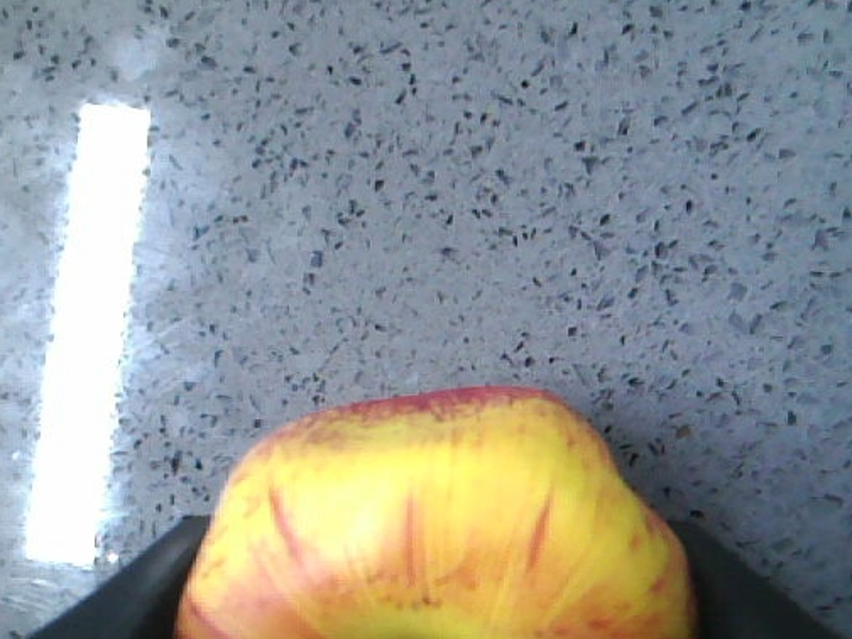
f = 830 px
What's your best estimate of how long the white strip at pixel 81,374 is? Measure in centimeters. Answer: About 9.2 cm
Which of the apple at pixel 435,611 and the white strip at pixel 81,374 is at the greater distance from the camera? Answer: The white strip
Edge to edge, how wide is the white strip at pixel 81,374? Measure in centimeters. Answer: About 1.5 cm
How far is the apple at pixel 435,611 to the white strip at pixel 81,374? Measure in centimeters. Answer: About 11.1 cm
